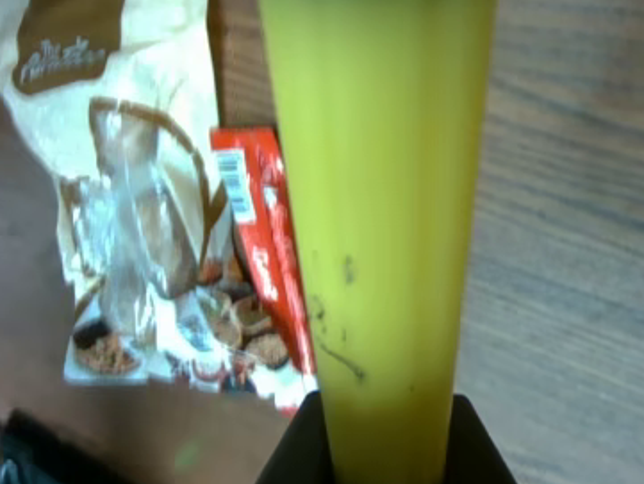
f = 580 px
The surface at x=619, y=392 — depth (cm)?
Estimated at 21.7 cm.

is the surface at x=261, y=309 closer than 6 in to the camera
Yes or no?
No.

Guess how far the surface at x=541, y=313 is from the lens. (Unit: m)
Close to 0.222 m.

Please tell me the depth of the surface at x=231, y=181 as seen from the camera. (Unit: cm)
Looks like 26.7 cm.

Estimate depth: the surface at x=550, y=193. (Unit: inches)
Estimated at 7.8 in.

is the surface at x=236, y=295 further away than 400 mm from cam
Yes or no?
No.

